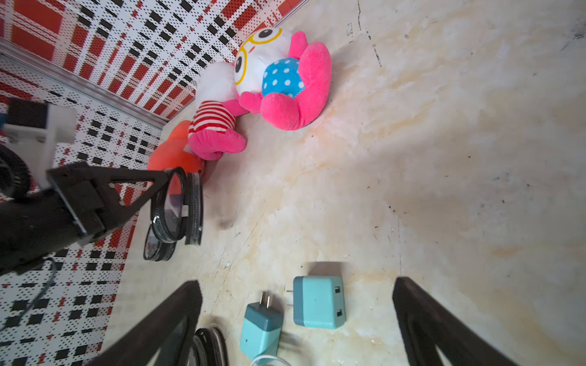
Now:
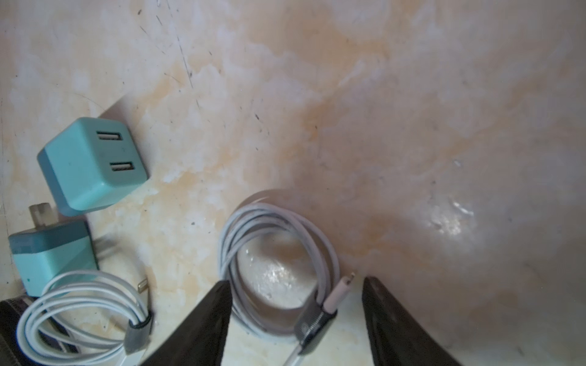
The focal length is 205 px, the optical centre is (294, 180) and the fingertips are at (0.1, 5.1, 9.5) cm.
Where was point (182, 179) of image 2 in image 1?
[372, 340]
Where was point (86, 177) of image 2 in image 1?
[323, 314]
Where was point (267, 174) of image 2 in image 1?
out of view
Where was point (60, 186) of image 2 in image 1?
[303, 308]
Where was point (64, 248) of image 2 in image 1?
[273, 332]
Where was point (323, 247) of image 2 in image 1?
out of view
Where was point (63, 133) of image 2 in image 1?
[317, 278]
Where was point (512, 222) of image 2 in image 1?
out of view
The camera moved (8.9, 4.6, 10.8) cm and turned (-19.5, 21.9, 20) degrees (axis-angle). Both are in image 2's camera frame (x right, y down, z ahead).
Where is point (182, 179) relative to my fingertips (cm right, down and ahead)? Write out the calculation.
Same point in image 1: (372, 340)
Lens distortion: small
Without the rotation = (372, 340) rotated by (19.5, -21.9, -20) degrees = (313, 226)
Shift in x = 313 - 182 = 131 px
Pixels from centre = 313 - 294 = 19 px
Depth = (focal length * move right - pixels from centre * move ahead) / shift = (205 * 8.9 - 19 * 10.8) / 131 = (1824.5 - 205.2) / 131 = 1619.3 / 131 = 12.4 cm
Right of the camera = (x - centre x) * depth / focal length = (182 - 294) * 12.4 / 205 = -6.8 cm
Down from the camera = (y - centre y) * depth / focal length = (179 - 180) * 12.4 / 205 = -0.1 cm
Offset = (right, down, depth) - fingertips = (-6.8, -0.1, 12.4) - (0.1, 5.1, 9.5) = (-6.9, -5.2, 2.9) cm
Would the fingertips close on that exact spot? no
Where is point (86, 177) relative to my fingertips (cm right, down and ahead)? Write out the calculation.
Same point in image 1: (323, 314)
Lens distortion: small
Without the rotation = (323, 314) rotated by (19.5, -21.9, -20) degrees = (273, 227)
Shift in x = 273 - 86 = 187 px
Pixels from centre = 273 - 294 = -21 px
Depth = (focal length * move right - pixels from centre * move ahead) / shift = (205 * 8.9 - (-21) * 10.8) / 187 = (1824.5 - (-226.8)) / 187 = 2051.3 / 187 = 11.0 cm
Right of the camera = (x - centre x) * depth / focal length = (86 - 294) * 11.0 / 205 = -11.2 cm
Down from the camera = (y - centre y) * depth / focal length = (177 - 180) * 11.0 / 205 = -0.2 cm
Offset = (right, down, depth) - fingertips = (-11.2, -0.2, 11.0) - (0.1, 5.1, 9.5) = (-11.3, -5.3, 1.5) cm
Would the fingertips close on that exact spot? no
